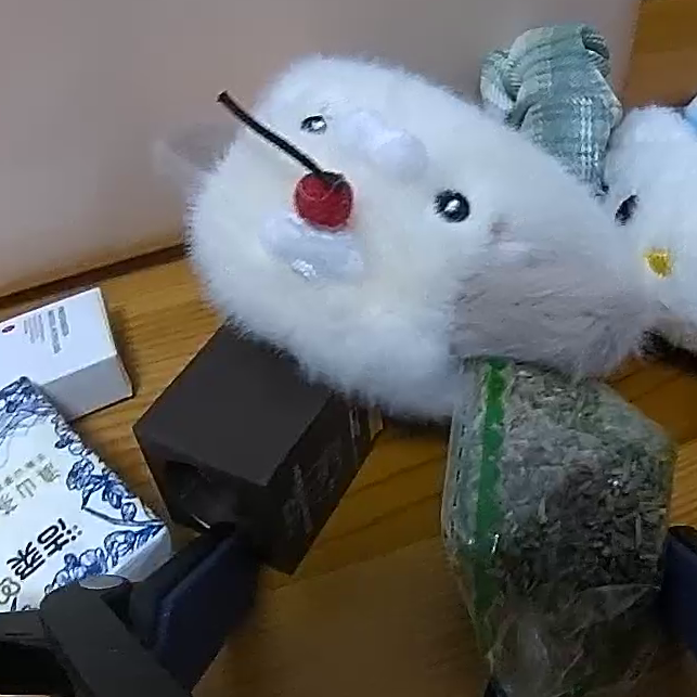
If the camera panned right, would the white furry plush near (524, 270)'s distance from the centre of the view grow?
No
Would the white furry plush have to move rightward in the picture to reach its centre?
No
